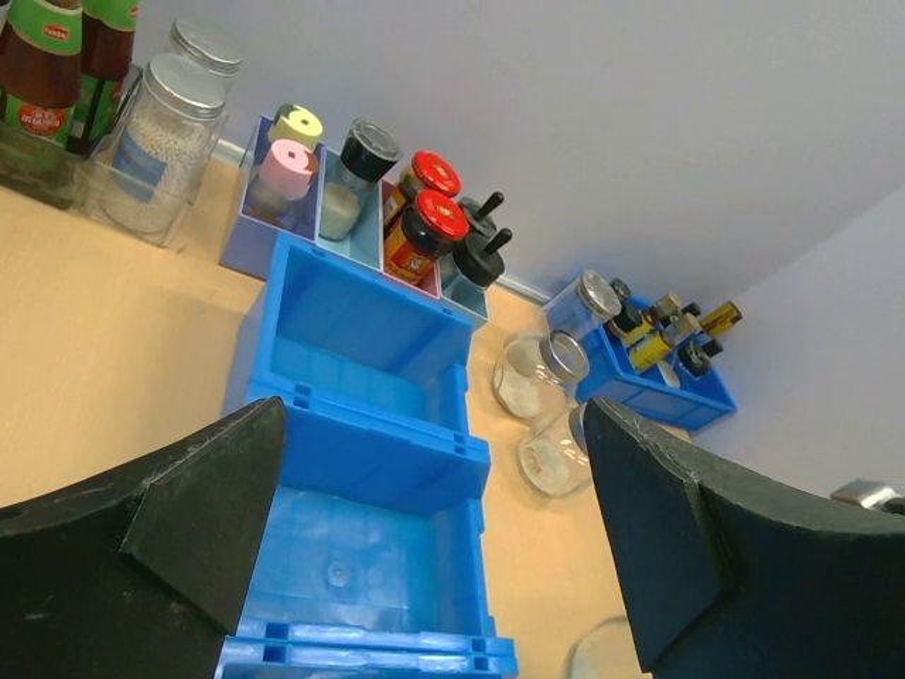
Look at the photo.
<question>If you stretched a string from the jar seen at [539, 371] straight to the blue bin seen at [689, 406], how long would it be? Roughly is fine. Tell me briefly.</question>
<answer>It comes to 15 inches.</answer>
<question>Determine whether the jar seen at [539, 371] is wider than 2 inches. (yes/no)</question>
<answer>yes</answer>
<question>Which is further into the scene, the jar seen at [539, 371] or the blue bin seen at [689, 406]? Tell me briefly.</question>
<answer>The blue bin is further.</answer>
